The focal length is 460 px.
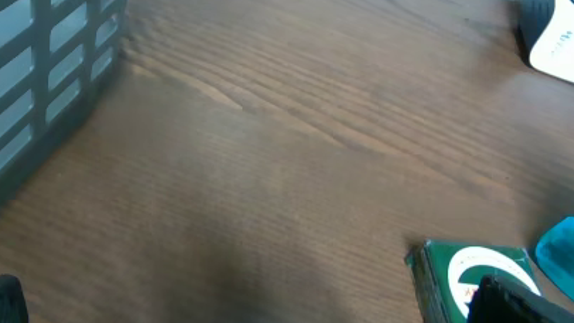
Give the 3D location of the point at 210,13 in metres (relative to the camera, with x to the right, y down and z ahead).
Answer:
(-0.066, -0.126, 0.381)

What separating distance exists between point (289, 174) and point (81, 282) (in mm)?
138

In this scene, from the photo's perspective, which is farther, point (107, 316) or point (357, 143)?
point (357, 143)

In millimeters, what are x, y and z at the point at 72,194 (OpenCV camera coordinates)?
(-116, 18, 241)

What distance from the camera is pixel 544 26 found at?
1.496 feet

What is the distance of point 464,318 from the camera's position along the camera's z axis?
23.9 cm

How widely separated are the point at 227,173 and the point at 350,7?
0.26 metres

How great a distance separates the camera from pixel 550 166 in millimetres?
386

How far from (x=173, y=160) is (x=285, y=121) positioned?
0.09m

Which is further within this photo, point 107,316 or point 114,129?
point 114,129

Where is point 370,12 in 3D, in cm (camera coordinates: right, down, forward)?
(8.2, -15.0, 46.2)

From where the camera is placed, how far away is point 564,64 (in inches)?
18.57

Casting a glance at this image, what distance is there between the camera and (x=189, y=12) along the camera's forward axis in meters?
0.37

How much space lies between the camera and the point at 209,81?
328mm

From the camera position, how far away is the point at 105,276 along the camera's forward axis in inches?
8.66

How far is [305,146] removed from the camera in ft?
1.04

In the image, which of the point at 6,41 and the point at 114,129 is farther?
the point at 114,129

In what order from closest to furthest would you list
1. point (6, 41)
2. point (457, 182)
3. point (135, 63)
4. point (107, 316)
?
point (6, 41)
point (107, 316)
point (135, 63)
point (457, 182)

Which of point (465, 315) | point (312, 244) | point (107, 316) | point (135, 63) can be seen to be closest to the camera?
point (107, 316)

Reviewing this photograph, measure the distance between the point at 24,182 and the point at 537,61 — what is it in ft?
1.54

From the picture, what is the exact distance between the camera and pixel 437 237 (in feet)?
0.99

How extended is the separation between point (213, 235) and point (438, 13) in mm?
379

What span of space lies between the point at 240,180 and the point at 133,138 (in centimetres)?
7.1
